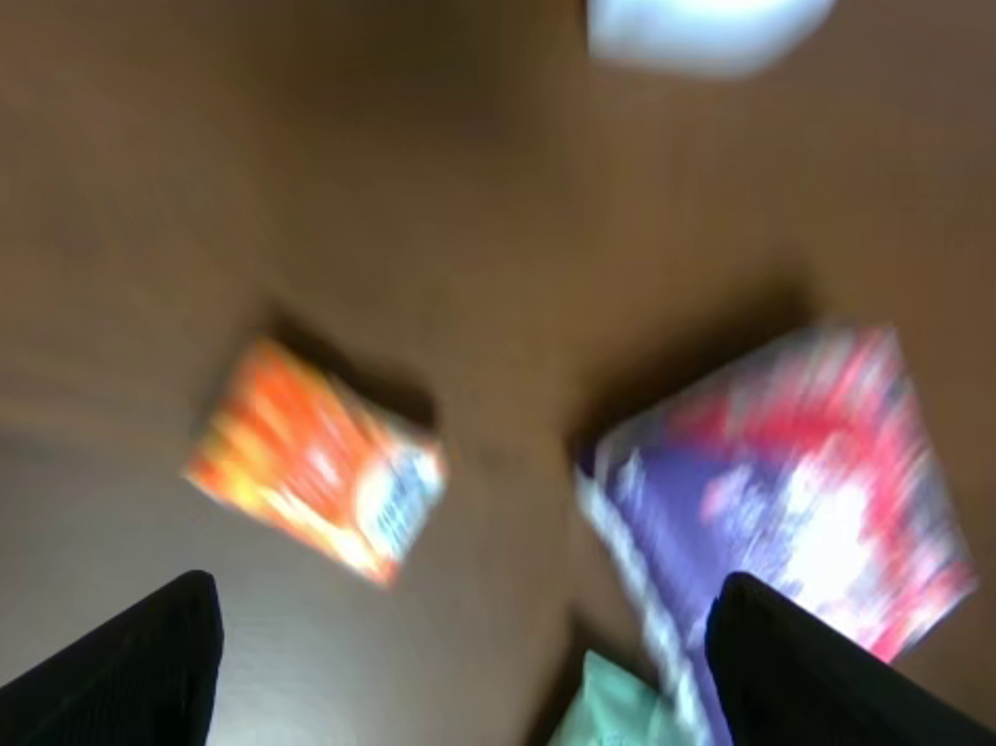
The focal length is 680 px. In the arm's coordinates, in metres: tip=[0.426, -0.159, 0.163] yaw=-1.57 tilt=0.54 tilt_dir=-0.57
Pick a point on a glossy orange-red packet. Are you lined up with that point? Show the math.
Glossy orange-red packet: at (305, 459)
Spot straight below the gripper: (334, 467)
Error right in the picture: about -0.009 m
Error up in the picture: about 0.002 m
Picture right, in the arm's axes = (cos(yaw), sin(yaw)) = (cos(-1.57), sin(-1.57)) = (0.001, -1.000)
Picture up, in the arm's axes = (-sin(yaw), cos(yaw)) = (1.000, 0.001)
Move = error right * picture right + error up * picture up = -0.009 * (0.001, -1.000) + 0.002 * (1.000, 0.001) = (0.002, 0.009) m
Target = tip + move = (0.426, -0.159) + (0.002, 0.009) = (0.428, -0.150) m
Distance to move = sqrt(0.002^2 + 0.009^2) = 0.009 m
Lined up (within 0.02 m)? 0.009 < 0.02, so yes
